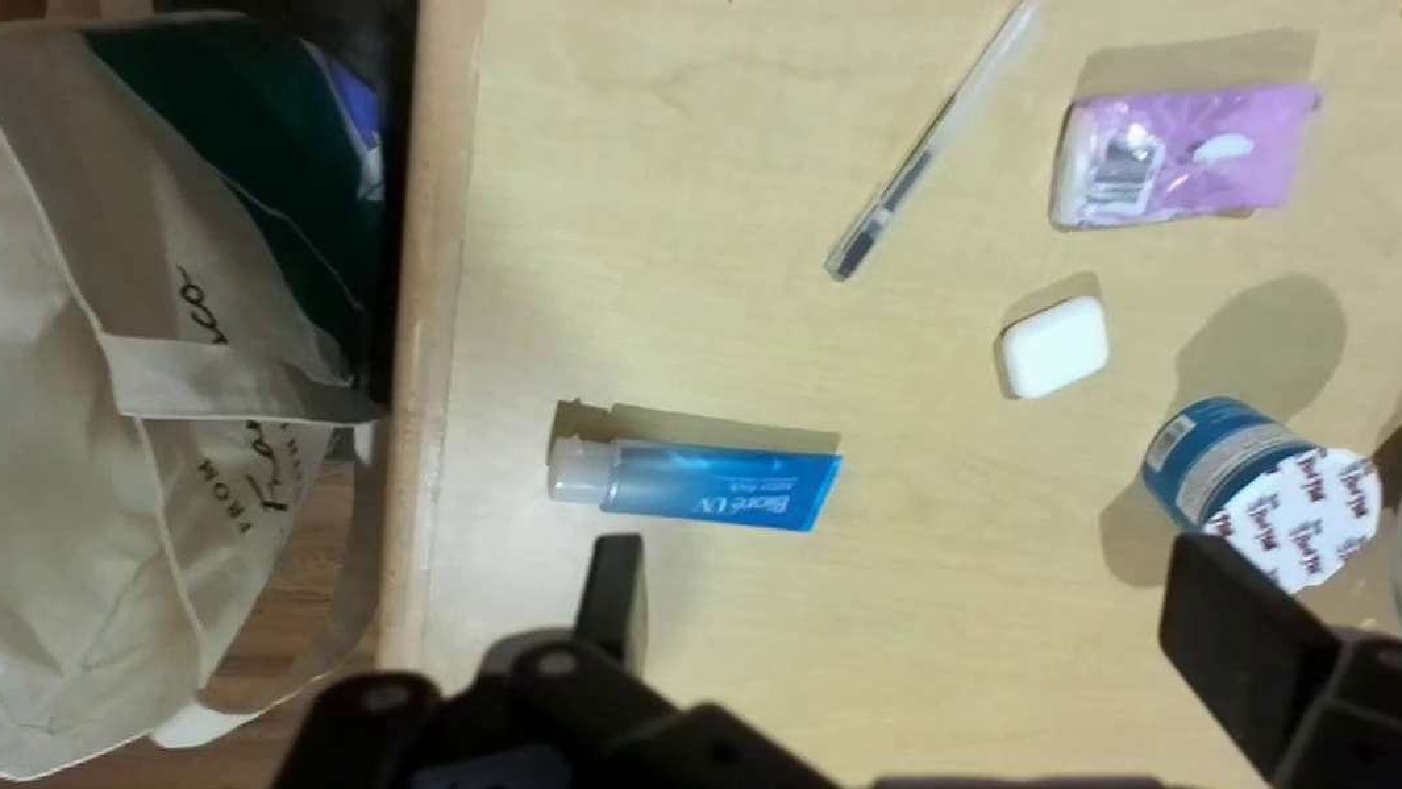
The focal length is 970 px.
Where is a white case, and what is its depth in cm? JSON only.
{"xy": [1055, 348], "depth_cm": 48.6}
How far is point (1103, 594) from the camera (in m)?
0.612
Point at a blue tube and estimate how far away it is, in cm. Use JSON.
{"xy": [719, 484], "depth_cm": 49.3}
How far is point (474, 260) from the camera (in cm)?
43.3
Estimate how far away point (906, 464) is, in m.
0.530
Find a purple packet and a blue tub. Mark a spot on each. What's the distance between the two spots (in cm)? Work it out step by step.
Purple packet: at (1186, 153), depth: about 44.0 cm
Blue tub: at (1226, 460), depth: about 50.0 cm
Gap in the image plane: about 14.7 cm
Depth gap = 50.0 - 44.0 = 6.0 cm
Distance = sqrt(gap in the image plane^2 + depth gap^2) = sqrt(14.7^2 + 6.0^2) = 15.9 cm
